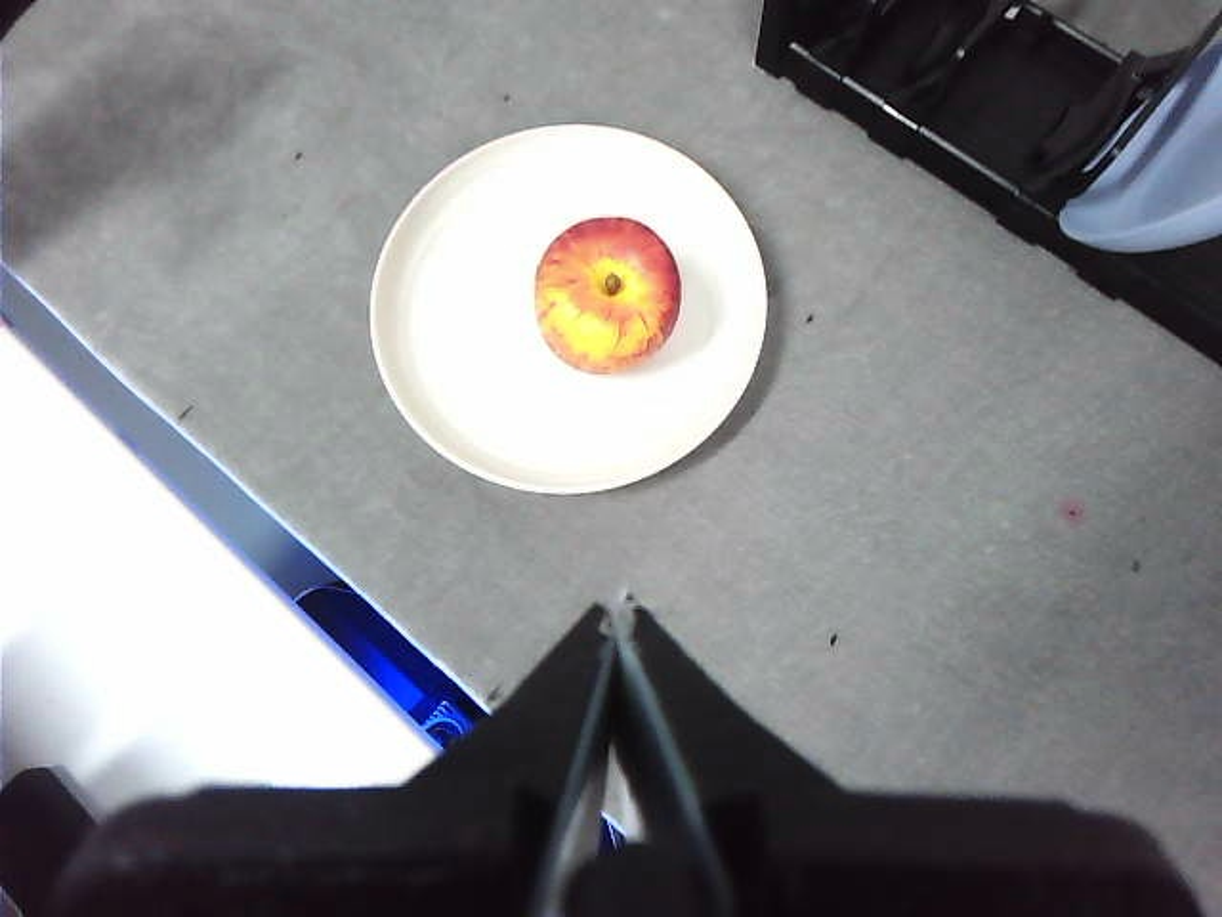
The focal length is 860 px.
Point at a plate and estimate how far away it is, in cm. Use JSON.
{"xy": [478, 384], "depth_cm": 44.6}
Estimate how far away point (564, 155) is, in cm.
46.6
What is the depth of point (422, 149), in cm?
48.9
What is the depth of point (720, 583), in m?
0.419
